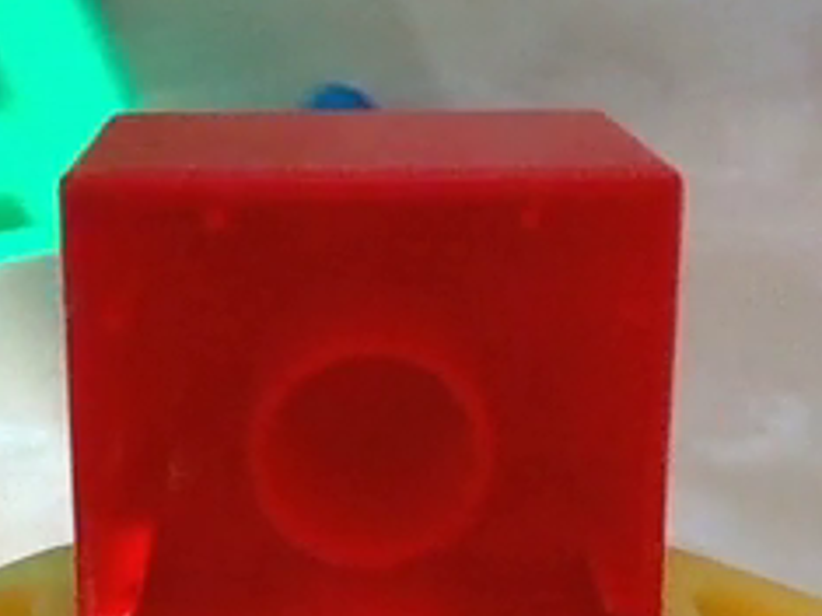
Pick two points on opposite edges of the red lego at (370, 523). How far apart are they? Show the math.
Physical size ≈ 2.7 cm
Opposite edges: (78, 523), (662, 523)
Size in pixels = 662 - 78 = 584 px
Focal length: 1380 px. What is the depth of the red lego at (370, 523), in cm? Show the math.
Distance = focal length * physical size / size in pixels = 1380 * 2.7 / 584 = 6.4 cm
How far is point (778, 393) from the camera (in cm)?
17.6
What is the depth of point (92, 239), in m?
0.062
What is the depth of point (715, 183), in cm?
17.7
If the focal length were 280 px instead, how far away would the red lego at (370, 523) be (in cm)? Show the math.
Distance = focal length * physical size / size in pixels = 280 * 2.7 / 584 = 1.3 cm
